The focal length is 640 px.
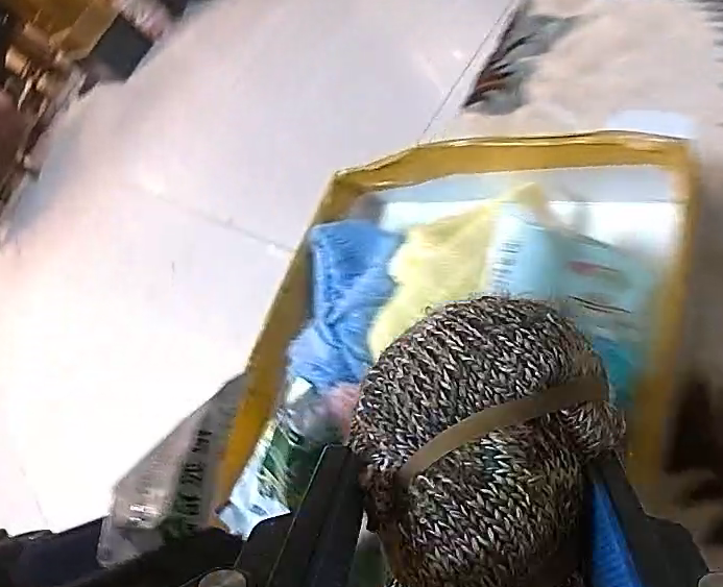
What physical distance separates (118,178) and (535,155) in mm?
1857

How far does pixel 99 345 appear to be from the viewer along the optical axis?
1.45 metres

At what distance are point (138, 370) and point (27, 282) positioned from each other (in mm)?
1077

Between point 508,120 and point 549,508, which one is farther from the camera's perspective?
point 508,120

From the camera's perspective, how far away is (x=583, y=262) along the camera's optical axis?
18.9 centimetres

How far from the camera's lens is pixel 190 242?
1377 mm

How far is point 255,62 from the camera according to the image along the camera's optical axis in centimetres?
163.8

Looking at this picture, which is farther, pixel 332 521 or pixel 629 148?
pixel 629 148

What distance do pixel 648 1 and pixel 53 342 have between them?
1734mm

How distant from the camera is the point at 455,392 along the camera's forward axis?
115 mm

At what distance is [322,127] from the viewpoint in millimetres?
1254

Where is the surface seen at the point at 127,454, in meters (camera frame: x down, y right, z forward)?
(0.306, -0.468, 1.182)

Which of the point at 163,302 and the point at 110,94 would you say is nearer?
the point at 163,302

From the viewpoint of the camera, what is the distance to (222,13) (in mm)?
2040

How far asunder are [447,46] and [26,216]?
205.8 cm

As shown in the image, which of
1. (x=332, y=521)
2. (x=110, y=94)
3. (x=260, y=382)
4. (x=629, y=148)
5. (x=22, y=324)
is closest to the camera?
(x=332, y=521)

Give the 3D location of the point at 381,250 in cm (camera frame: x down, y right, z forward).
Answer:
(-1.9, 0.9, 28.8)

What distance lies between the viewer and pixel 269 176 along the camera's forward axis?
4.237ft

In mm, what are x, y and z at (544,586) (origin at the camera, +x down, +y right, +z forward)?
(54, 32, 106)

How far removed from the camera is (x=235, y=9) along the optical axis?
1.97 m

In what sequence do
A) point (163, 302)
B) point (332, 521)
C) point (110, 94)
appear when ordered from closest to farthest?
point (332, 521) < point (163, 302) < point (110, 94)

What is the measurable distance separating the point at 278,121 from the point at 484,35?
0.51 m

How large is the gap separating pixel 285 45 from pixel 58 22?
1401mm
